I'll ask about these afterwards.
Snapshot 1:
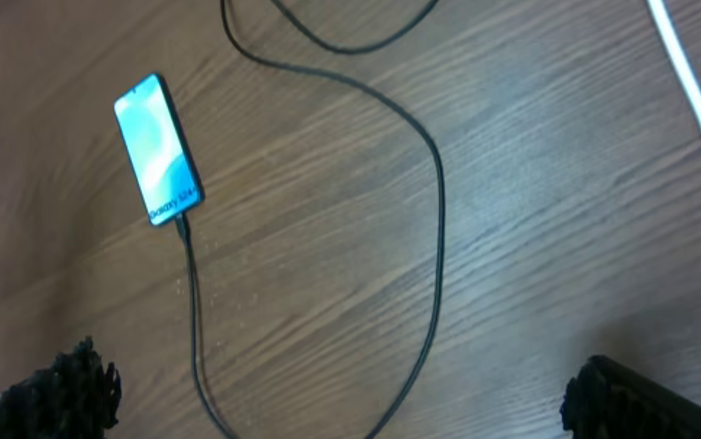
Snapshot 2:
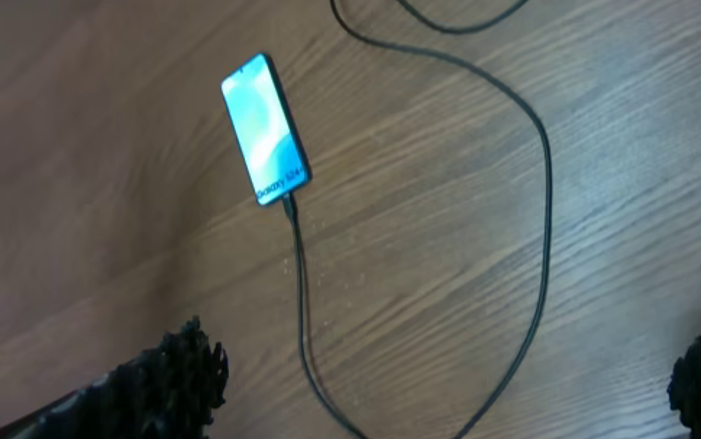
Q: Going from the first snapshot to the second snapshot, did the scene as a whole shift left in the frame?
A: No
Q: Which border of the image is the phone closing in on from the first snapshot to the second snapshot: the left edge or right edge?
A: Right edge
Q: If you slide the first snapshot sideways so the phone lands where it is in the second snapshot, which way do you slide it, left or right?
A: Right
